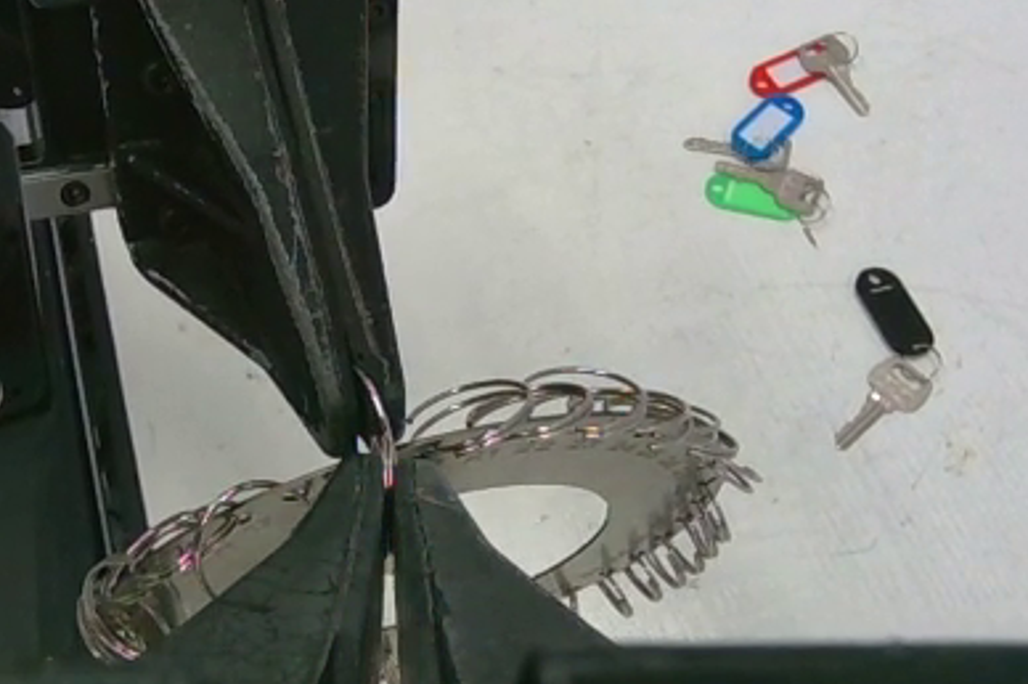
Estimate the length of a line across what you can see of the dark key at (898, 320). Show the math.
True size ≈ 4.7 cm
Edges: (866, 269), (920, 354)
Size in the image = sqrt((920 - 866)^2 + (354 - 269)^2) = 101 px
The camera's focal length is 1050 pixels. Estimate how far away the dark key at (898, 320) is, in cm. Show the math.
Distance = focal length * true size / size in the image = 1050 * 4.7 / 101 = 48.9 cm
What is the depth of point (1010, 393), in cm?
45.5
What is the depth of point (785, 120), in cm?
54.1
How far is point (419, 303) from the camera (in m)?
0.523
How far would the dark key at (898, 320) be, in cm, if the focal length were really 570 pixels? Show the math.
Distance = focal length * true size / size in the image = 570 * 4.7 / 101 = 26.5 cm
